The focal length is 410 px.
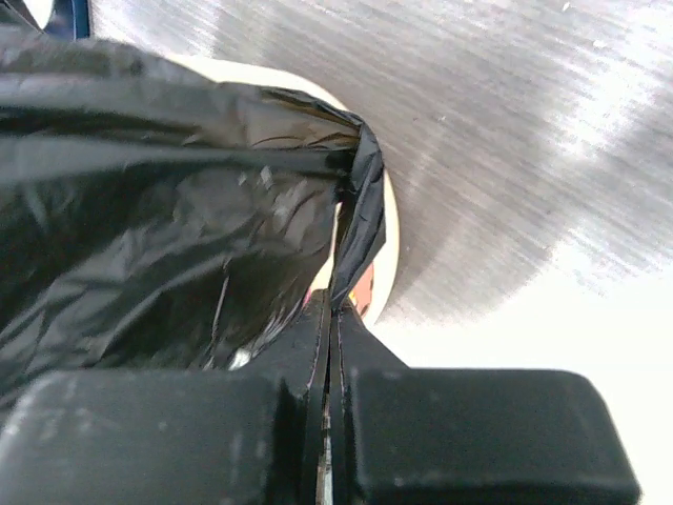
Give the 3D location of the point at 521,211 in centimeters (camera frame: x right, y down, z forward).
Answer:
(9.4, -2.0, 21.0)

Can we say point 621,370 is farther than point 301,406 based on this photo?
Yes

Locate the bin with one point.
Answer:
[388, 242]

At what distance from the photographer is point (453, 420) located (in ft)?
0.103

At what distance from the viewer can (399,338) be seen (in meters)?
0.289

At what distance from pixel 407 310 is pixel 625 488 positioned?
250 millimetres

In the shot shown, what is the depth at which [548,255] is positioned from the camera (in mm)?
207

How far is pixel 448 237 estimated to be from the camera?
0.241 metres

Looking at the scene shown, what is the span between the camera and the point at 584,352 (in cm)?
20.9

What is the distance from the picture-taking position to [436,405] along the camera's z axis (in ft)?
0.106

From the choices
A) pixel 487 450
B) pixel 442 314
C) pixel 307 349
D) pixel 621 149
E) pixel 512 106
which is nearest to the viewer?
pixel 487 450

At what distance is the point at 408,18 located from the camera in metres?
0.218

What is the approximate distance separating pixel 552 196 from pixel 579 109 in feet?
0.131

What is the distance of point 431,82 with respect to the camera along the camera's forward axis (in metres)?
0.220

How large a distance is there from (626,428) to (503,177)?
0.466ft

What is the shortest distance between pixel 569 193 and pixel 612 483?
7.54 inches

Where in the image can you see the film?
(159, 210)

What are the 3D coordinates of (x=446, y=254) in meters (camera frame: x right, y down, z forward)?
(0.064, 0.001, 0.245)

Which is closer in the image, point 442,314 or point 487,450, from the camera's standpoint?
point 487,450
